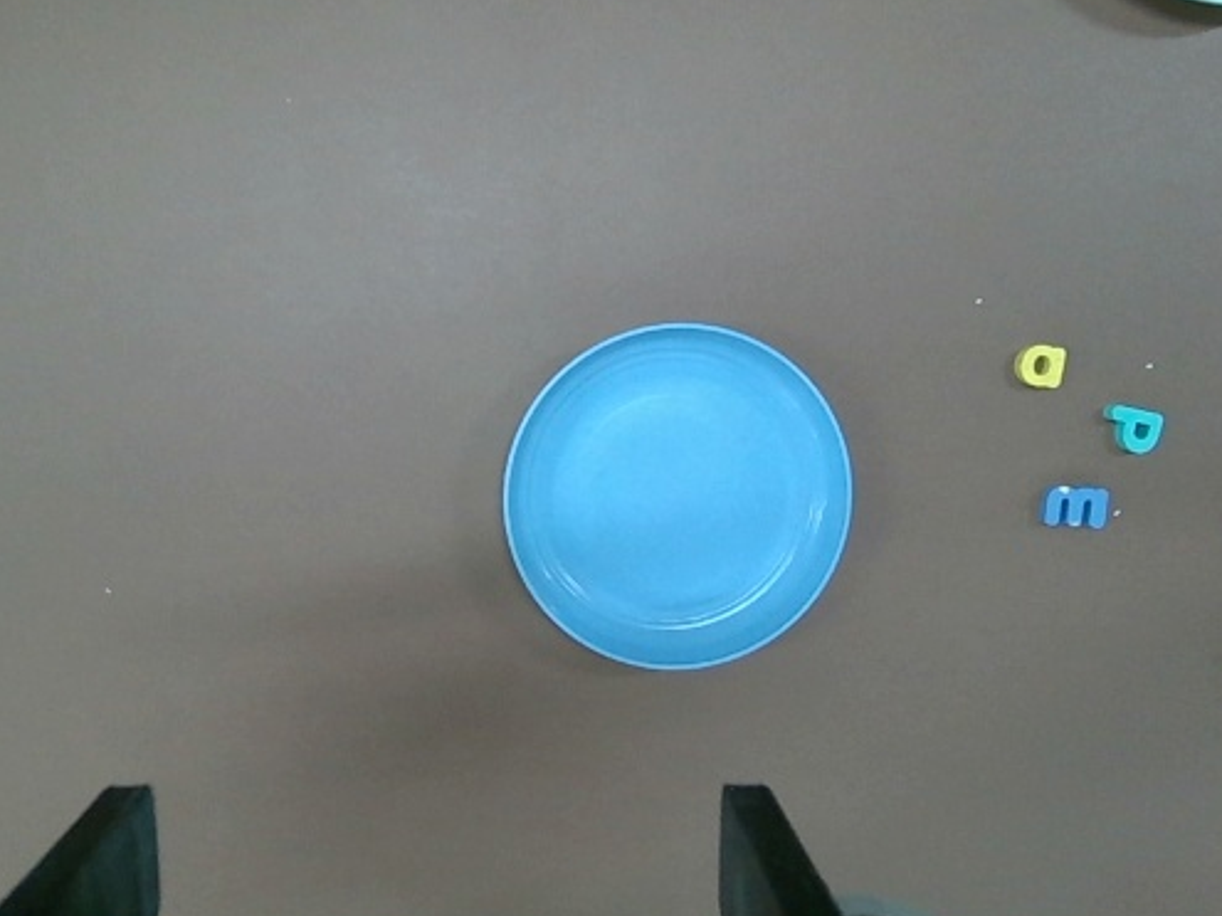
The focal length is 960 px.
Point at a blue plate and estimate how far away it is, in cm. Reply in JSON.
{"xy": [677, 472], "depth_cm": 55.4}
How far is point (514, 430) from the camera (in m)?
0.556
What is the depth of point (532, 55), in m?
0.535
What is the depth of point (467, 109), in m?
0.537
